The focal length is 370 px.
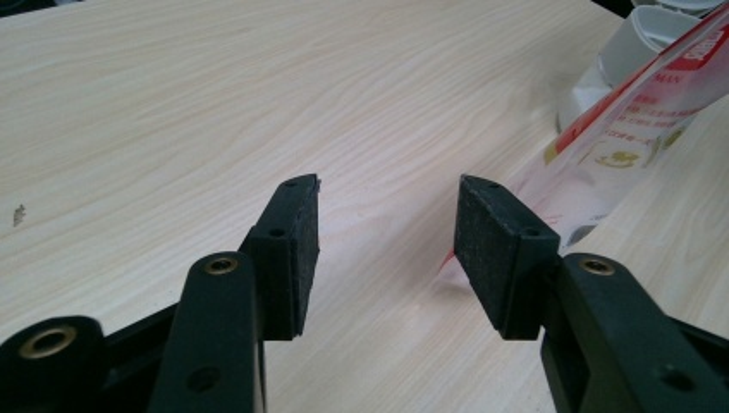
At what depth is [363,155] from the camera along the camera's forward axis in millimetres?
298

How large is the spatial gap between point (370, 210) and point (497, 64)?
0.821 ft

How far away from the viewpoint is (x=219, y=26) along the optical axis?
14.44 inches

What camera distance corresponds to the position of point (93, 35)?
332 mm

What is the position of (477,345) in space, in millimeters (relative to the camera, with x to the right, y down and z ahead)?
(68, 84, 226)

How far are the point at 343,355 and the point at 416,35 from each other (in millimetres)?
347

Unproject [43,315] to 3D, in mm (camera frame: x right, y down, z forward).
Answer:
(-172, 59, 199)

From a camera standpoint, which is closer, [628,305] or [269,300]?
[628,305]

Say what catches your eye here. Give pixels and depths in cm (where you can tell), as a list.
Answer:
- pouch (633, 129)
- container (614, 66): 29.4 cm

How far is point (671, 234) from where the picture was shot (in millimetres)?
301

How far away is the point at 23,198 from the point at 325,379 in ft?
0.726

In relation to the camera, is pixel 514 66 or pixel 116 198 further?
pixel 514 66

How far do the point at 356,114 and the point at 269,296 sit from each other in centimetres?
26.4

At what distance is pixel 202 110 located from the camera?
300 mm

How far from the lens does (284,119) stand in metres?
0.308

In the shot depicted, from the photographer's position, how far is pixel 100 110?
0.284m

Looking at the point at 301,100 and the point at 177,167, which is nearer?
the point at 177,167

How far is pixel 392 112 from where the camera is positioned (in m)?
0.332
